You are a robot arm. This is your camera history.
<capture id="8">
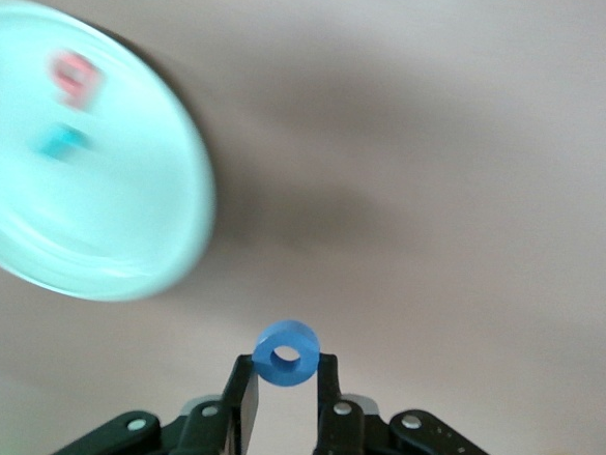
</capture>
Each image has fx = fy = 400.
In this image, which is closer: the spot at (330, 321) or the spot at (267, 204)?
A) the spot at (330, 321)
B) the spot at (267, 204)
B) the spot at (267, 204)
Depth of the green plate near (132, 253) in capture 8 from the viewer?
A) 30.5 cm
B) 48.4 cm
A) 30.5 cm
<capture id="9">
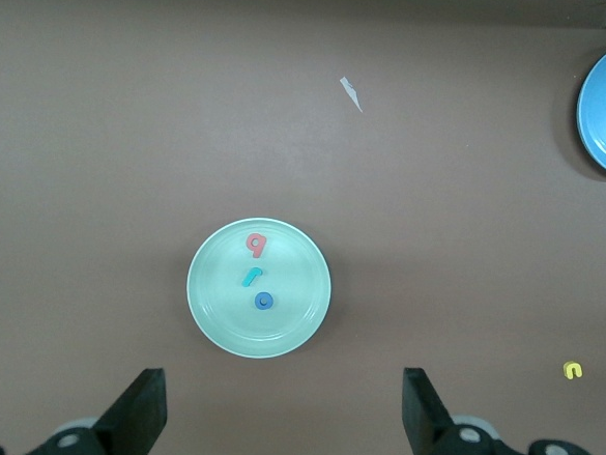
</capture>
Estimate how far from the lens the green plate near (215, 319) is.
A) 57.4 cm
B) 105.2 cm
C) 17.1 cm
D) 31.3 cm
A) 57.4 cm
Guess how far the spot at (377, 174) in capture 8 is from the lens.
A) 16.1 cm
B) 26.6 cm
B) 26.6 cm
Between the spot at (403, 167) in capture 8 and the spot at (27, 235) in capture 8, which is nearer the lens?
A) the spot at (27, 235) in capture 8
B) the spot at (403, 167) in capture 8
B) the spot at (403, 167) in capture 8
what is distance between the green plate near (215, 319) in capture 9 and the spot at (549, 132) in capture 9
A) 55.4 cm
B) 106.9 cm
A) 55.4 cm
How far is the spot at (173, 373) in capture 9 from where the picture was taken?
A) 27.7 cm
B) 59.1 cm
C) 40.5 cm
B) 59.1 cm
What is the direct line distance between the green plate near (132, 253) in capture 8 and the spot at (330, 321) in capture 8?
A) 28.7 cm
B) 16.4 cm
B) 16.4 cm
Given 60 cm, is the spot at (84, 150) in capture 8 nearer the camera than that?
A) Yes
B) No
A) Yes
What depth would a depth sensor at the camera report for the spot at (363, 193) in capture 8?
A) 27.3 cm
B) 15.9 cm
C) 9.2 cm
A) 27.3 cm
